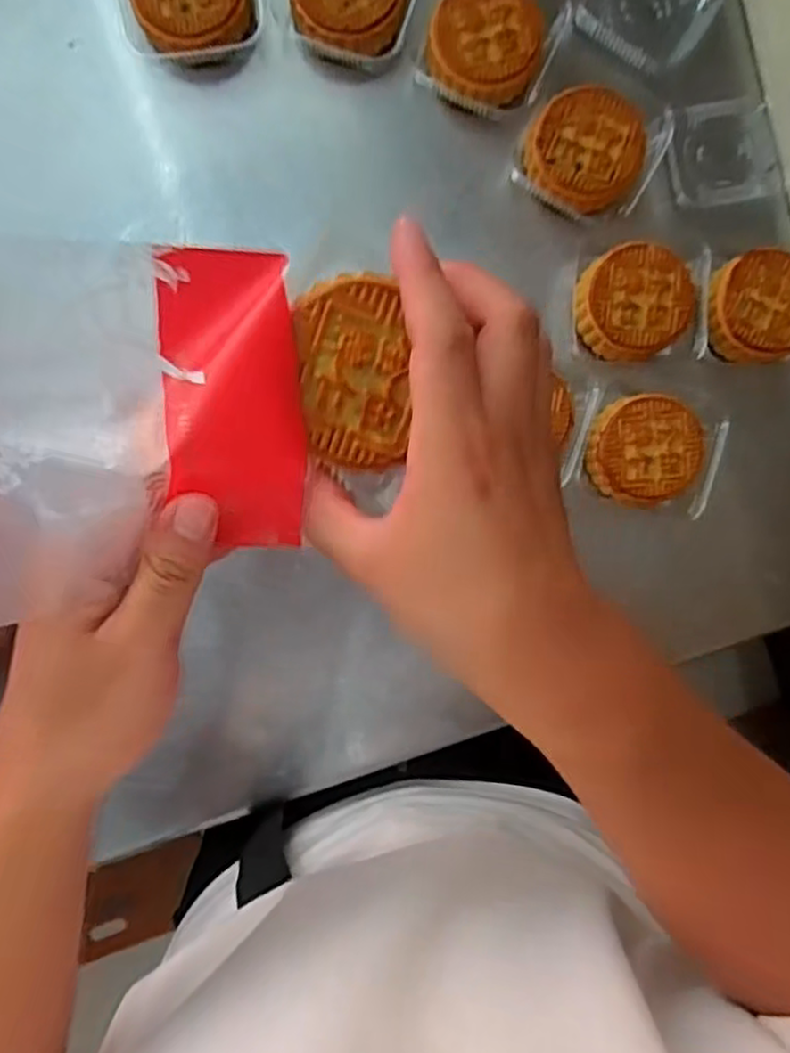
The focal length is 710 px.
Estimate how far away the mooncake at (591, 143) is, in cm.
43.3
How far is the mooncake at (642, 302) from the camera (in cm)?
43.6
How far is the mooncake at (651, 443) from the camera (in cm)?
44.5
